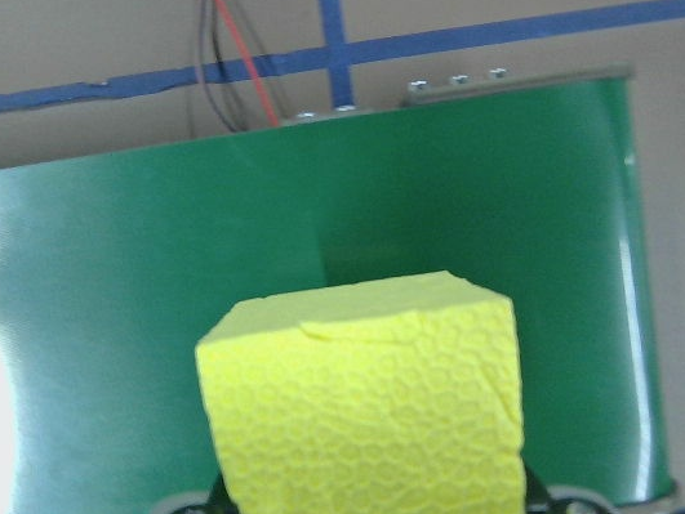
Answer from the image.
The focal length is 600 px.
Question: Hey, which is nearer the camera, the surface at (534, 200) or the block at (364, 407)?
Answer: the block at (364, 407)

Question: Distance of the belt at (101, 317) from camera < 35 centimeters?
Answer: yes

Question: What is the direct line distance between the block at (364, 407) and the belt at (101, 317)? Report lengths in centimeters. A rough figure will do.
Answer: approx. 13 centimeters

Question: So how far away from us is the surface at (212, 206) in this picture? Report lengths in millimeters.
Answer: approx. 210 millimeters

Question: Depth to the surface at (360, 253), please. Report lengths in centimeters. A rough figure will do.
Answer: approx. 21 centimeters

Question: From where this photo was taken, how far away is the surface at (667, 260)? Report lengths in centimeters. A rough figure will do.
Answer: approx. 29 centimeters

